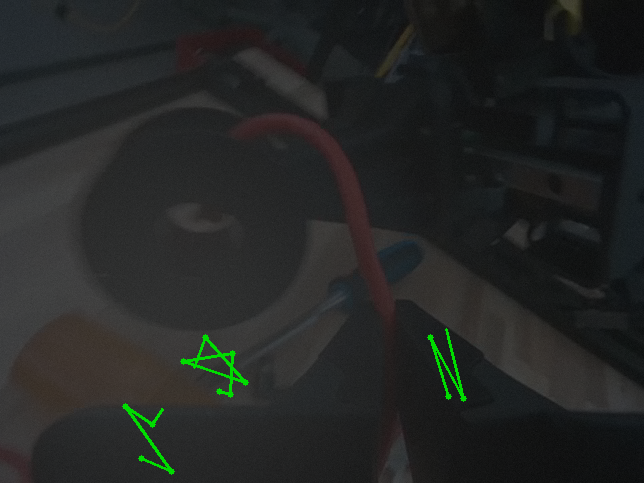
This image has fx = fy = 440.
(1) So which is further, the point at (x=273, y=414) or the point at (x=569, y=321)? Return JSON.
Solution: {"value": "point at (x=569, y=321)"}
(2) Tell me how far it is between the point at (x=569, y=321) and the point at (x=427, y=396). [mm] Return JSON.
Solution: {"value_mm": 491}
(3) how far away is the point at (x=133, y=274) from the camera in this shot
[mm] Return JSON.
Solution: {"value_mm": 126}
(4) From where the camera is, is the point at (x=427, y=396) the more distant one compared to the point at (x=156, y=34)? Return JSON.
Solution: {"value": false}
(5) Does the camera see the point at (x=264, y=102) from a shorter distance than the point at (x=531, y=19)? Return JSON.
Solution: {"value": false}
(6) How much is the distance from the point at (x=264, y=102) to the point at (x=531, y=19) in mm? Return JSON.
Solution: {"value_mm": 423}
